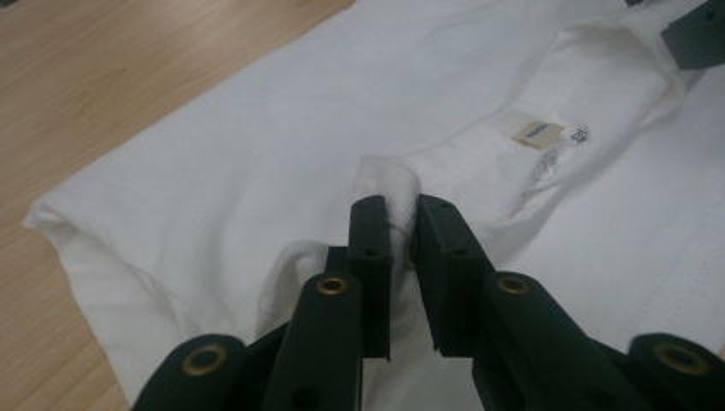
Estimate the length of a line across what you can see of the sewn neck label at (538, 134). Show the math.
Actual span ≈ 1.3 cm
Endpoints: (519, 132), (556, 137)
Span in the image = √((556 - 519)² + (137 - 132)²) = 37 px
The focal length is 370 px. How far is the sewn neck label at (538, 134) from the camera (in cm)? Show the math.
Depth = focal length · actual span / span in the image = 370 · 1.3 / 37 = 13.0 cm
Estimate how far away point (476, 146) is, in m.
0.134
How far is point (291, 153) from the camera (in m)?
0.172
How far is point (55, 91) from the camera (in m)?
0.233
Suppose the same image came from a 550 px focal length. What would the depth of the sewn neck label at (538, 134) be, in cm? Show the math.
Depth = focal length · actual span / span in the image = 550 · 1.3 / 37 = 19.3 cm
